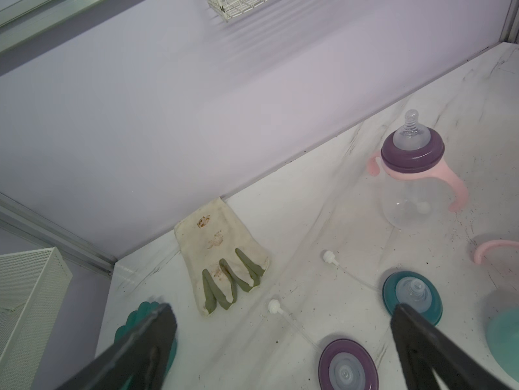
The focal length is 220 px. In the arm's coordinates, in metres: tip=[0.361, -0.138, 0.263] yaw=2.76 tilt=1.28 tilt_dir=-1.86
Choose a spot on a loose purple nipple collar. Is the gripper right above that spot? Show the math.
Loose purple nipple collar: pixel (347, 368)
Going straight down, the gripper lands at: (353, 388)
Gap right in the image ≈ 0.000 m
Gap up in the image ≈ 0.014 m
Image right, in the arm's axes = (cos(yaw), sin(yaw)) = (cos(2.76), sin(2.76)) = (-0.928, 0.372)
Image up, in the arm's axes = (-sin(yaw), cos(yaw)) = (-0.372, -0.928)
Move = gap right × image right + gap up × image up = 0.000 × (-0.928, 0.372) + 0.014 × (-0.372, -0.928) = (-0.005, -0.013) m
Goal = tip + move = (0.361, -0.138) + (-0.005, -0.013) = (0.356, -0.151) m
Distance to move = √((-0.005)² + (-0.013)²) = 0.014 m
Lined up (within 0.02 m)? 0.014 < 0.02, so yes
